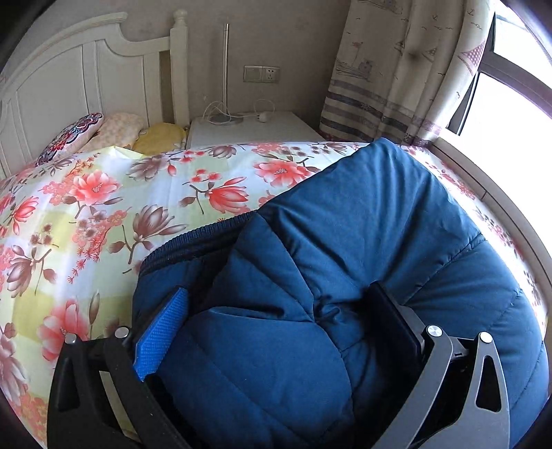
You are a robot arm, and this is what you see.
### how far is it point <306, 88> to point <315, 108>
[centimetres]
13.3

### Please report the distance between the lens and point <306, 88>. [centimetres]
93.7

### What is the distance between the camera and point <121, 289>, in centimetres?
15.4

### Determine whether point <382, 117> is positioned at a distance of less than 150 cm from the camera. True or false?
True.

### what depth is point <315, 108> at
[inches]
40.7

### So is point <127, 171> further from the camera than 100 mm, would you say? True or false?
True.

